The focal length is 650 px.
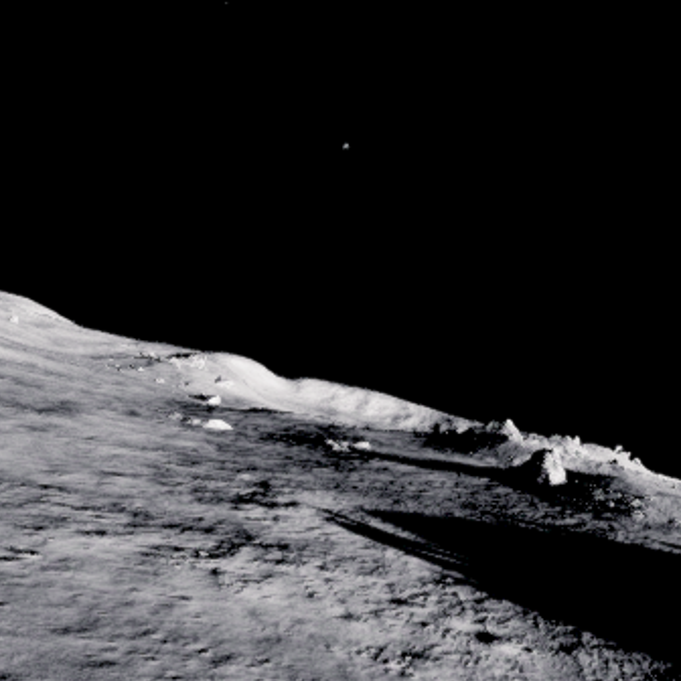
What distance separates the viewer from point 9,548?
1677 cm

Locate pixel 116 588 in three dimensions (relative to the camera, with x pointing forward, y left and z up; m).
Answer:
(16.29, 6.00, -6.67)

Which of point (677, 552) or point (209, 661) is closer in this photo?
point (209, 661)

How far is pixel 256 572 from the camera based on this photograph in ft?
71.2

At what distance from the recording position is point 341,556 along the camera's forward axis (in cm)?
2771

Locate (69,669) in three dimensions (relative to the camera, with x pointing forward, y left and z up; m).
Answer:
(11.52, 5.19, -6.35)

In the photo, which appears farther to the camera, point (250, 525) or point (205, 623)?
point (250, 525)

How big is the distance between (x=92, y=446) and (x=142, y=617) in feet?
81.6

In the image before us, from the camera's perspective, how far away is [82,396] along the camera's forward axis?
69.6 metres

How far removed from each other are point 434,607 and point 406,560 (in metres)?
6.42

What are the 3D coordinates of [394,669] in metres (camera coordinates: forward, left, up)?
(16.73, -1.29, -8.63)

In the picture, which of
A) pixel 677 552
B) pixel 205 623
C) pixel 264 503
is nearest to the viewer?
pixel 205 623

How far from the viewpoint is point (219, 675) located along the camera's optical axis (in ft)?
43.5

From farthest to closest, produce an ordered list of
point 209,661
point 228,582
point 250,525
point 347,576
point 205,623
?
point 250,525 > point 347,576 > point 228,582 > point 205,623 > point 209,661

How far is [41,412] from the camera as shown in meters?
46.6

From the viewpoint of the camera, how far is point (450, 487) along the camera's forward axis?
187 feet

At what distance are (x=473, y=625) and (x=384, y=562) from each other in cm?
643

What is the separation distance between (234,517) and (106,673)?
17657mm

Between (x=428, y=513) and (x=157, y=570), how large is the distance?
27.4 metres

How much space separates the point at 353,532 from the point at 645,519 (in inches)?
1228

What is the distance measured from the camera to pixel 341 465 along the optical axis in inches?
2371

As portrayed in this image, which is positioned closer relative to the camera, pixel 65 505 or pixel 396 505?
pixel 65 505

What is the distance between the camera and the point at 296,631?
17316 mm
